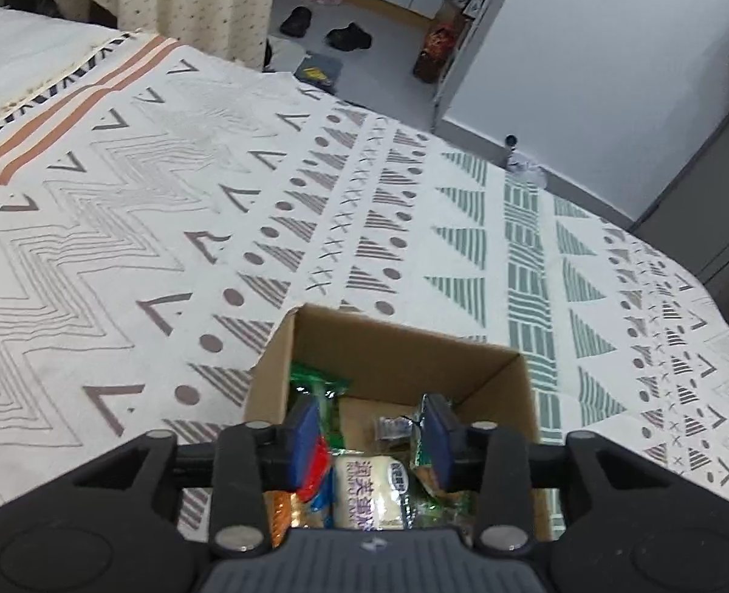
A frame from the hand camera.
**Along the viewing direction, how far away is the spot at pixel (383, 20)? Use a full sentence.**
The distance between the lens and the spot at pixel (383, 20) is 85.7 in.

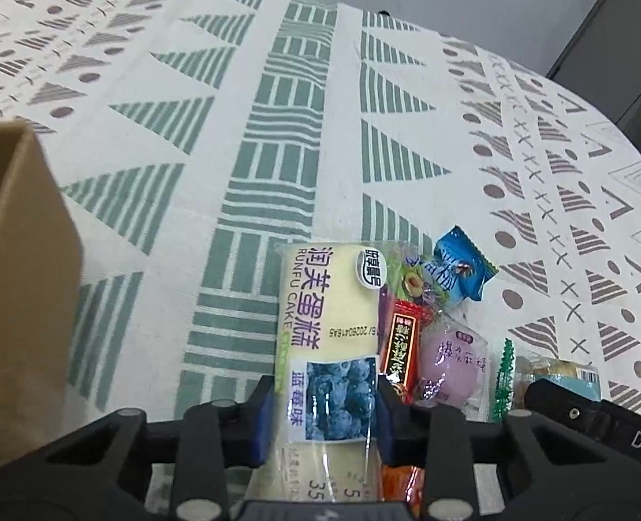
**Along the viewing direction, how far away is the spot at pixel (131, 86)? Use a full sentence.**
The distance between the lens and the spot at pixel (131, 86) is 11.3 in.

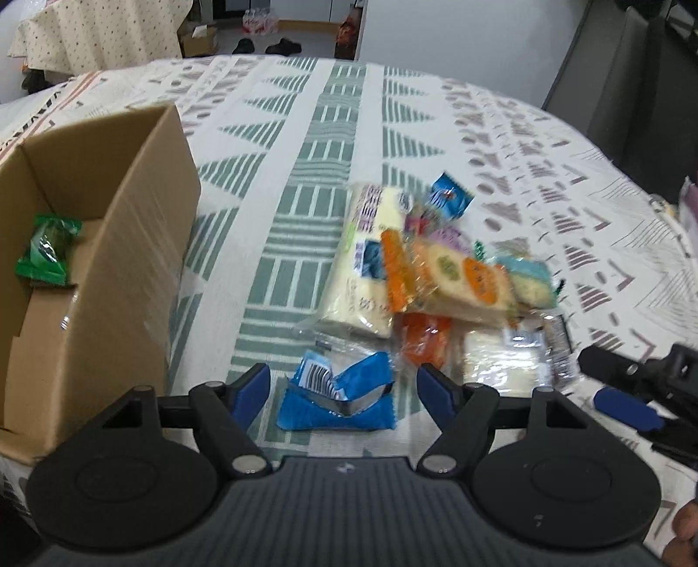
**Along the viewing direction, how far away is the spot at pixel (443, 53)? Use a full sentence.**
The distance between the lens and the spot at pixel (443, 53) is 43.2 in.

